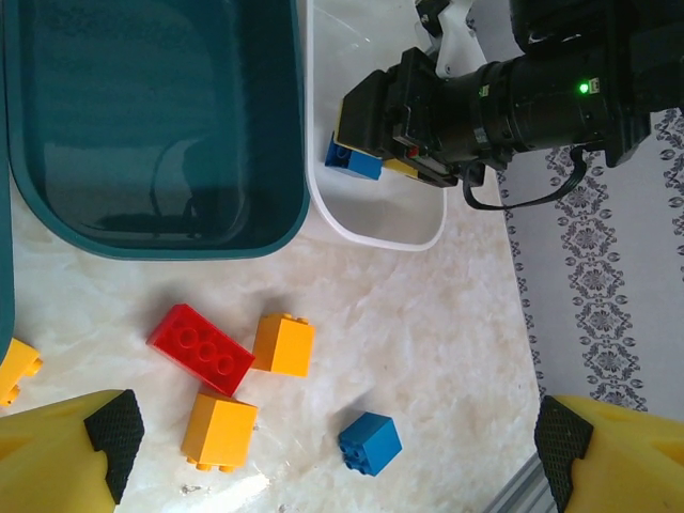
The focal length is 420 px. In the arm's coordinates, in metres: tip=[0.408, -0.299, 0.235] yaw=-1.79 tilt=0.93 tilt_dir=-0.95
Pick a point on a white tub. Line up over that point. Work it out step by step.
White tub: at (370, 215)
Spot straight below the gripper: (99, 365)
Offset right in the picture ≈ 0.222 m
Offset up in the picture ≈ 0.136 m
Picture right, in the arm's axes = (cos(yaw), sin(yaw)) = (cos(-1.79), sin(-1.79)) = (-0.217, -0.976)
Picture up, in the arm's axes = (-sin(yaw), cos(yaw)) = (0.976, -0.217)
Move = offset right * picture right + offset up * picture up = 0.222 * (-0.217, -0.976) + 0.136 * (0.976, -0.217) = (0.085, -0.246) m
Goal = tip + move = (0.408, -0.299) + (0.085, -0.246) = (0.493, -0.545) m
Length of the move = sqrt(0.085^2 + (-0.246)^2) = 0.260 m
Lined up before the move (within 0.02 m)? 0.260 >= 0.02, so no
